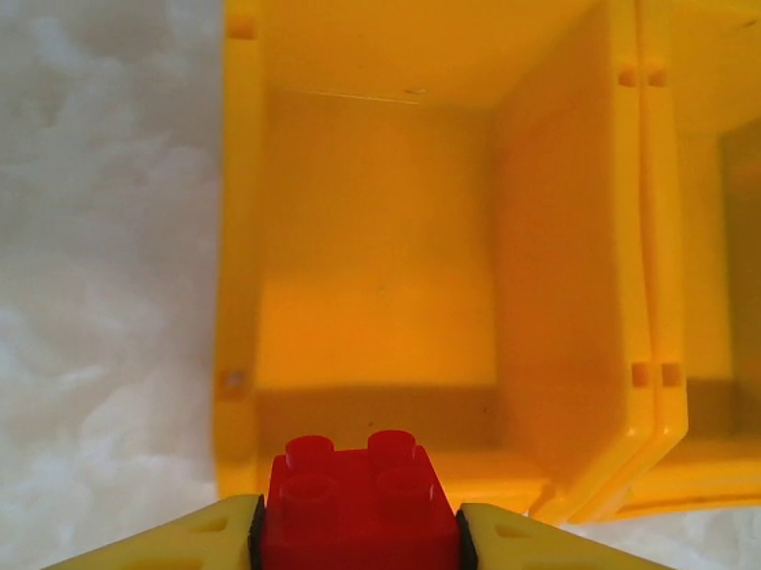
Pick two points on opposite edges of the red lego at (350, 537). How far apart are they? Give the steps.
Real size ≈ 2.9 cm
Endpoints: (262, 543), (457, 530)
Size in pixels = √((457 - 262)² + (543 - 530)²) = 195 px
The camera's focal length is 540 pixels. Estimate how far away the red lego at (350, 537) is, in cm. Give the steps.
Distance = focal length · real size / size in pixels = 540 · 2.9 / 195 = 8.0 cm
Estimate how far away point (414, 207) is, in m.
0.221
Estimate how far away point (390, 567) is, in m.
0.080
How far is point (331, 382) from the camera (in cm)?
21.0
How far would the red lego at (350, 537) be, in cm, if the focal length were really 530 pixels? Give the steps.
Distance = focal length · real size / size in pixels = 530 · 2.9 / 195 = 7.9 cm
